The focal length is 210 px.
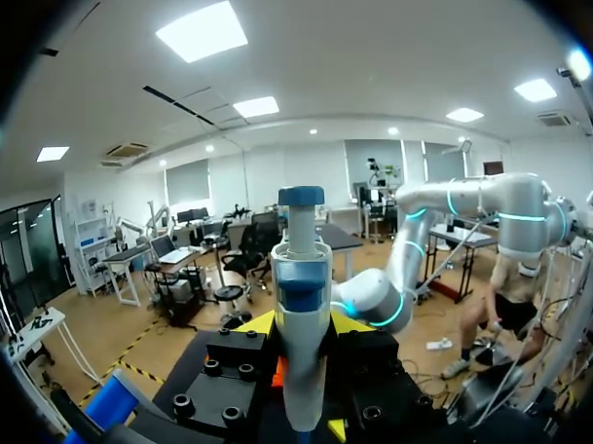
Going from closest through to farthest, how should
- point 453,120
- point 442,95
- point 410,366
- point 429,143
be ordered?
1. point 410,366
2. point 442,95
3. point 453,120
4. point 429,143

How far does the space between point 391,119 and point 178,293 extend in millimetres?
4500

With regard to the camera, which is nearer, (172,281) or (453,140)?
(172,281)

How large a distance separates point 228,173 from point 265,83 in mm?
3506

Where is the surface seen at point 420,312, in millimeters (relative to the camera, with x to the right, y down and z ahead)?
(1274, 911, 1706)

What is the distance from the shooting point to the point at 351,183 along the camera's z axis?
517.2 centimetres

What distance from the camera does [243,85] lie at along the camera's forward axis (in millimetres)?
2020

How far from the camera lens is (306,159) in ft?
16.732

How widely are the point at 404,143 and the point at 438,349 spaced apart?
534.5cm

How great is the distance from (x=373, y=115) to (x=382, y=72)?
1.579m

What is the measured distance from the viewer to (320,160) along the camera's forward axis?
16.736ft

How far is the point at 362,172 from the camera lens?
5.129m

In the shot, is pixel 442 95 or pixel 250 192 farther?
pixel 250 192

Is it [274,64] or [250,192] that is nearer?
[274,64]

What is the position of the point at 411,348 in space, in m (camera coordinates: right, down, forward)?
(0.937, 1.015, 1.262)

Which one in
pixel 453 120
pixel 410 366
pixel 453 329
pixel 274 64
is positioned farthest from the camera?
pixel 453 120

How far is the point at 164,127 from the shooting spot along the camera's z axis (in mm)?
2569

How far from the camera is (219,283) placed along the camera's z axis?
2.979 m

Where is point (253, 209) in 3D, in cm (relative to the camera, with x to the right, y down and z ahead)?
(-111.2, -32.1, 530.7)

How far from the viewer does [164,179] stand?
5470mm

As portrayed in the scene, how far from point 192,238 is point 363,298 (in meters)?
5.417

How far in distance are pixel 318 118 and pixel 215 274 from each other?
3.324 metres

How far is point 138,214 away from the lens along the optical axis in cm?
435.9
